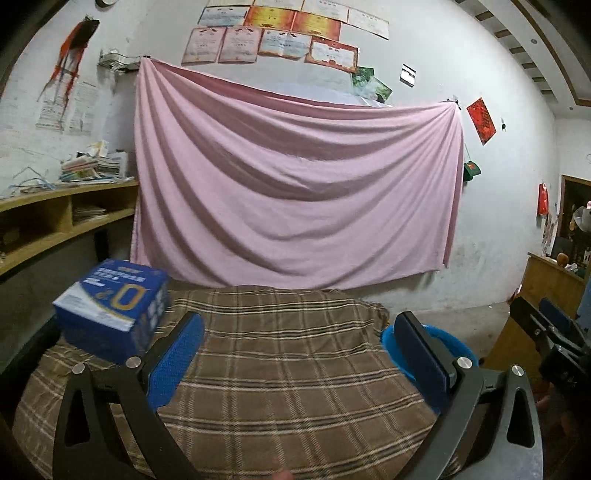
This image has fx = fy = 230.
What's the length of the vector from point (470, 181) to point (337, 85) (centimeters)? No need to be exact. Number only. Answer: 114
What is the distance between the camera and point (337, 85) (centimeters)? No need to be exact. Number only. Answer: 95
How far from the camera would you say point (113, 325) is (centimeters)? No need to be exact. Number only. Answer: 20
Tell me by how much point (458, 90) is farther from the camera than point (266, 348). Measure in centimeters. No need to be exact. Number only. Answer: 68
